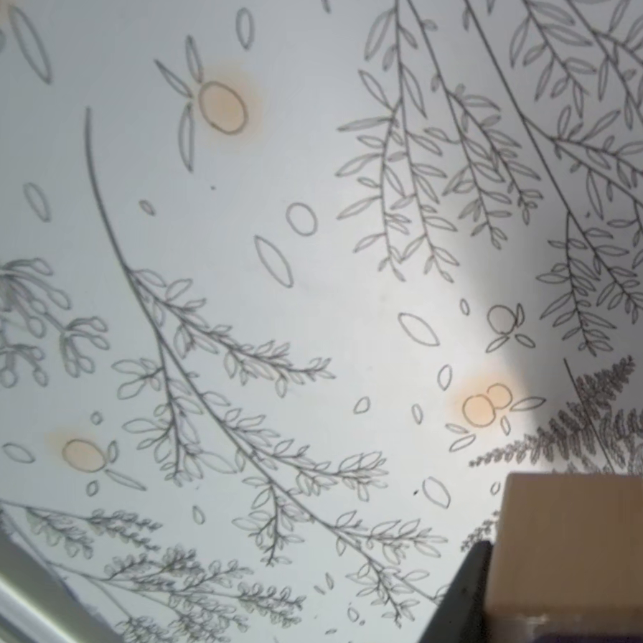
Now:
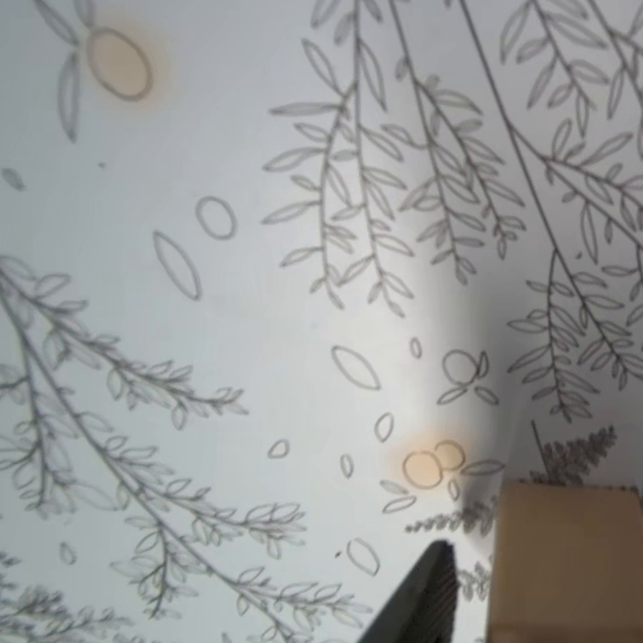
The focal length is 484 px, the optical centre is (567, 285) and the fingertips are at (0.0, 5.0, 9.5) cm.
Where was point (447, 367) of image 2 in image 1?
[491, 320]
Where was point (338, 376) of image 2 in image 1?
[404, 338]
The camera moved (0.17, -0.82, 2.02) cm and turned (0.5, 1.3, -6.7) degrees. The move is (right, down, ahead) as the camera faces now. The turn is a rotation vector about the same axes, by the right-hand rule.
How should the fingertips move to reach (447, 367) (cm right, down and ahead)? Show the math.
In image 1: (491, 320)
Lens distortion: small
Corrected for the turn = (491, 320) rotated by (-0.5, -1.3, 6.7) degrees = (476, 315)
Disparity in y = 315 − 367 = -52 px
Pixels from centre = 315 − 285 = 30 px
Depth = (focal length × move down − pixels from centre × move ahead) ÷ disparity = (484 × (-0.82) − 30 × 2.02) ÷ (-52) = (-396.88 − 60.6) ÷ (-52) = -457.48 ÷ (-52) = 8.8 cm
Right of the camera = (x − centre x) × depth ÷ focal length = (447 − 567) × 8.8 ÷ 484 = -2.2 cm
Down from the camera = (y − centre y) × depth ÷ focal length = (367 − 285) × 8.8 ÷ 484 = 1.5 cm
Offset = (right, down, depth) − fingertips = (-2.2, 1.5, 8.8) − (0.0, 5.0, 9.5) = (-2.2, -3.5, -0.7) cm
Between the fingers? no
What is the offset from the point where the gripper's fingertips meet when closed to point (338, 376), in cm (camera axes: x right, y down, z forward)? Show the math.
In image 1: (404, 338)
Lens distortion: small
Corrected for the turn = (404, 338) rotated by (-0.5, -1.3, 6.7) degrees = (386, 323)
Disparity in y = 323 − 376 = -53 px
Pixels from centre = 323 − 285 = 38 px
Depth = (focal length × move down − pixels from centre × move ahead) ÷ disparity = (484 × (-0.82) − 38 × 2.02) ÷ (-53) = (-396.88 − 76.76) ÷ (-53) = -473.64 ÷ (-53) = 8.9 cm
Right of the camera = (x − centre x) × depth ÷ focal length = (338 − 567) × 8.9 ÷ 484 = -4.2 cm
Down from the camera = (y − centre y) × depth ÷ focal length = (376 − 285) × 8.9 ÷ 484 = 1.7 cm
Offset = (right, down, depth) − fingertips = (-4.2, 1.7, 8.9) − (0.0, 5.0, 9.5) = (-4.2, -3.3, -0.6) cm
Between the fingers? no
